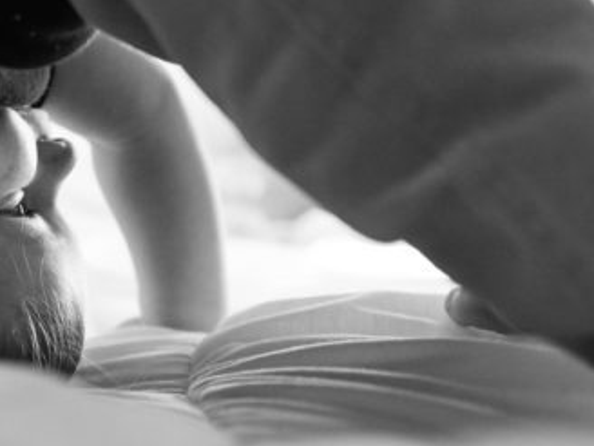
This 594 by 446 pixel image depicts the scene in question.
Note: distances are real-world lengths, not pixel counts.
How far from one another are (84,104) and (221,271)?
6.4 inches

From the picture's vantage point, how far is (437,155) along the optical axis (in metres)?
0.44

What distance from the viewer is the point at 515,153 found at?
42 centimetres

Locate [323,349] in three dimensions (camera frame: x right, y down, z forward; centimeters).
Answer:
(1, 7, 75)

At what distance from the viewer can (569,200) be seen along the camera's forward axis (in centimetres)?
41

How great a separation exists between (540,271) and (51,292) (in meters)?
0.44

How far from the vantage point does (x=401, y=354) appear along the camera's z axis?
2.29 feet

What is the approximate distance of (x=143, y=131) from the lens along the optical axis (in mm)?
1018

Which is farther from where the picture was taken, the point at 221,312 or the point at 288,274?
the point at 288,274

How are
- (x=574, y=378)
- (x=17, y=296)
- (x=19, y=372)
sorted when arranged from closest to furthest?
(x=19, y=372), (x=574, y=378), (x=17, y=296)

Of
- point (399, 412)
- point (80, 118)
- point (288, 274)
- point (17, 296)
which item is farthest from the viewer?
point (288, 274)

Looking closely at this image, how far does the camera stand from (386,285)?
1132mm

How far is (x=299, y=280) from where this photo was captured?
125 centimetres

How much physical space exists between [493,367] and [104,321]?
0.50 metres

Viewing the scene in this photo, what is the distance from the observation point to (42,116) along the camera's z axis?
3.40ft

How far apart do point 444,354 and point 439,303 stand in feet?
0.56

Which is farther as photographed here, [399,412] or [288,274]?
[288,274]

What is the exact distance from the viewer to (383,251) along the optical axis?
1399mm

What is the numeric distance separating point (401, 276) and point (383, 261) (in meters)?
0.08

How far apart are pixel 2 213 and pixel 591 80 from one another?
18.6 inches

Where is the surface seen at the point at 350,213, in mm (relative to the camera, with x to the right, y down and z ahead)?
(18, -3, 490)

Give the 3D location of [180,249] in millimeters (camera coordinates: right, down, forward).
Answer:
(-85, 19, 1037)

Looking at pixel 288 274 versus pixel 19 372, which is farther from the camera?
pixel 288 274
